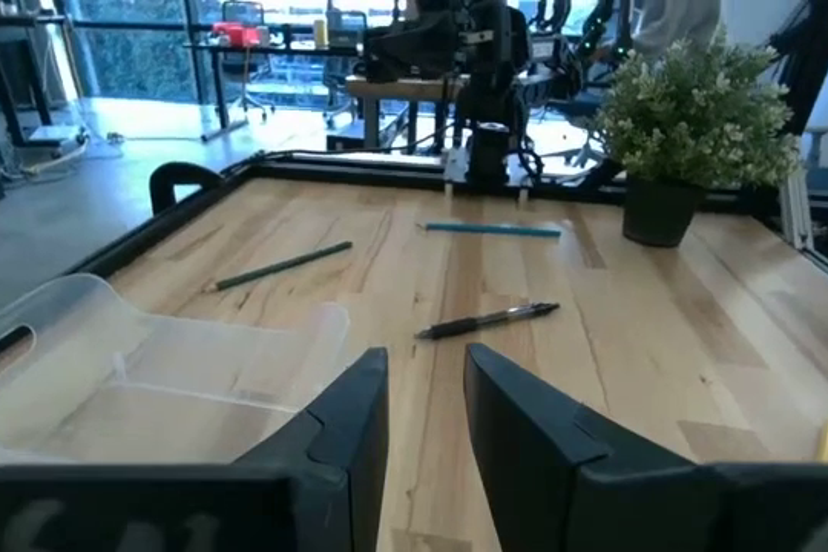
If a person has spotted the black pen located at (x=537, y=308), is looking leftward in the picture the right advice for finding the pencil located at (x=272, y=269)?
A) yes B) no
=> A
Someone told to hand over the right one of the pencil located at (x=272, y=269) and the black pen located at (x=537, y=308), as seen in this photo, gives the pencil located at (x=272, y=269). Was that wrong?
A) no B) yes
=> B
